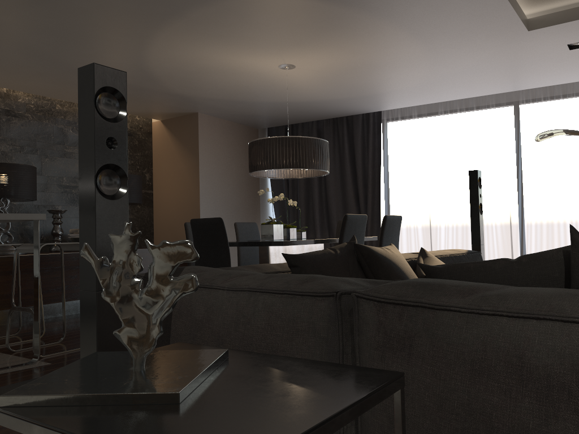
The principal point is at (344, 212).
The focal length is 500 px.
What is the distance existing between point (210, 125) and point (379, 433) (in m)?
6.42

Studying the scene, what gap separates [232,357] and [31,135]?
6.01 metres

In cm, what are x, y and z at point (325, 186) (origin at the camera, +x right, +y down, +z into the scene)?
(-29, -40, 771)

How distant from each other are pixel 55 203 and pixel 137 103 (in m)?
1.56

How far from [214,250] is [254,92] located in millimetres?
2545

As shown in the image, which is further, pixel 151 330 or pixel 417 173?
pixel 417 173

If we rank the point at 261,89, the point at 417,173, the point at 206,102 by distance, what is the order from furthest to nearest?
the point at 417,173
the point at 206,102
the point at 261,89

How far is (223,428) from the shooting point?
0.66 meters

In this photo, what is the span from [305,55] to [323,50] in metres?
0.23

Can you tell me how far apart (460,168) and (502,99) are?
3.51 feet

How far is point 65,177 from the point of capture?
614 centimetres

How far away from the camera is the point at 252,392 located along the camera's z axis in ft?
2.65

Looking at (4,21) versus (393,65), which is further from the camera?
(393,65)

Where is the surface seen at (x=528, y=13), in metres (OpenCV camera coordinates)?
(1.62, -1.74, 4.37)

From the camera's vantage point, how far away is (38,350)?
333 centimetres

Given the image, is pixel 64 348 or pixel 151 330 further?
pixel 64 348

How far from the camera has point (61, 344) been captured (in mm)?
3916

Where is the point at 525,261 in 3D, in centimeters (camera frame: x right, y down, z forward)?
(46, 12, 125)

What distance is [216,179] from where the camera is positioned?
7.02 metres

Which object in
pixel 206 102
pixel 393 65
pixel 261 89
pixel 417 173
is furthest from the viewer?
pixel 417 173

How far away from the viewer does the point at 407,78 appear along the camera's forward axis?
551 centimetres

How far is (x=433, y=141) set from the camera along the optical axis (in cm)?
709

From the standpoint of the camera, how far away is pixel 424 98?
251 inches
